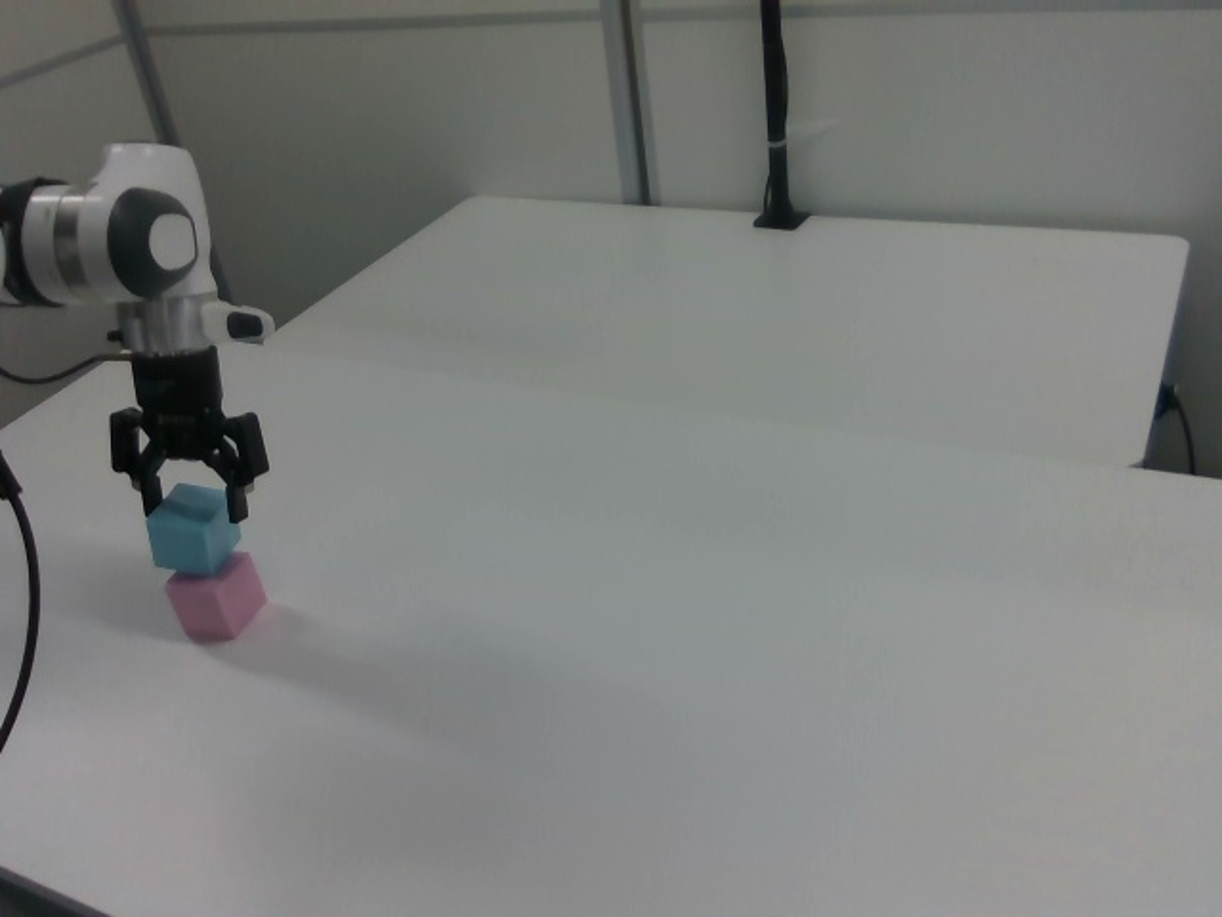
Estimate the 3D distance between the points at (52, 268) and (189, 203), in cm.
14.2
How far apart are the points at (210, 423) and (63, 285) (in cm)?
19.0
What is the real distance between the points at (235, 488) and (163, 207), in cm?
27.1
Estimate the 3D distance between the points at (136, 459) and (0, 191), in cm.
28.8
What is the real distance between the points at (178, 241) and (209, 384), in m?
0.15
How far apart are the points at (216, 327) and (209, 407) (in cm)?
7.5
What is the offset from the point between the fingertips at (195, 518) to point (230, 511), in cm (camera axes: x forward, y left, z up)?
-2.6, -4.2, 0.9
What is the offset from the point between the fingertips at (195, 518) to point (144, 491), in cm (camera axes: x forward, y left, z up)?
-0.6, 4.7, 2.6
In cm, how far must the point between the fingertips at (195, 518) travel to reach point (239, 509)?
5.7
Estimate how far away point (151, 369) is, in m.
1.04
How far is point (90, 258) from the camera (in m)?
0.91
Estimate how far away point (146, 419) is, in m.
1.09
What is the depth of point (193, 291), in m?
1.03
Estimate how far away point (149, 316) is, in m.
1.02
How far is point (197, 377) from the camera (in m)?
1.05
